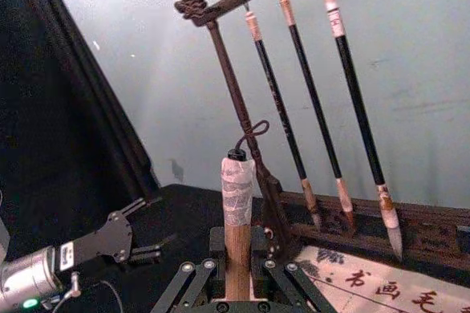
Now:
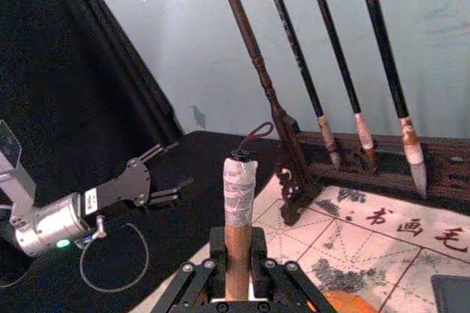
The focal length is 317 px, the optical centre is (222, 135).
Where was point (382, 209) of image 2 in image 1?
[361, 271]
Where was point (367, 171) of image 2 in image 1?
[346, 233]
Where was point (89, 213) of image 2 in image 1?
[64, 269]
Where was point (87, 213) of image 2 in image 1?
[61, 269]
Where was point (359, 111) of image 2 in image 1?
[340, 176]
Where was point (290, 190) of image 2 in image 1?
[272, 249]
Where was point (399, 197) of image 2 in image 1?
[375, 259]
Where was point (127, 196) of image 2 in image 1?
[107, 251]
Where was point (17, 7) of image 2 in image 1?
[5, 54]
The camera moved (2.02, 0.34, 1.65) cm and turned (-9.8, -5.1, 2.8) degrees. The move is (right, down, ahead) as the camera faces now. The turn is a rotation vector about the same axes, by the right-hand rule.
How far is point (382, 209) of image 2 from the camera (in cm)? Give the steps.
In image 1: (361, 271)
Lens distortion: small
With the camera's turn undone = (361, 271) rotated by (9.8, 5.1, -2.8) degrees = (392, 208)
Shift in x = 392 - 382 = 10 px
Pixels from centre = 392 - 222 = 170 px
Depth = (focal length × move right - pixels from centre × move ahead) / shift = (317 × 2.02 - 170 × 1.65) / 10 = (640.34 - 280.5) / 10 = 359.84 / 10 = 36.0 cm
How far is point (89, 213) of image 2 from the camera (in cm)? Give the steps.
In image 1: (64, 269)
Lens distortion: small
With the camera's turn undone = (64, 269) rotated by (9.8, 5.1, -2.8) degrees = (110, 211)
Shift in x = 110 - 89 = 21 px
Pixels from centre = 110 - 222 = -112 px
Depth = (focal length × move right - pixels from centre × move ahead) / shift = (317 × 2.02 - (-112) × 1.65) / 21 = (640.34 - (-184.8)) / 21 = 825.14 / 21 = 39.3 cm
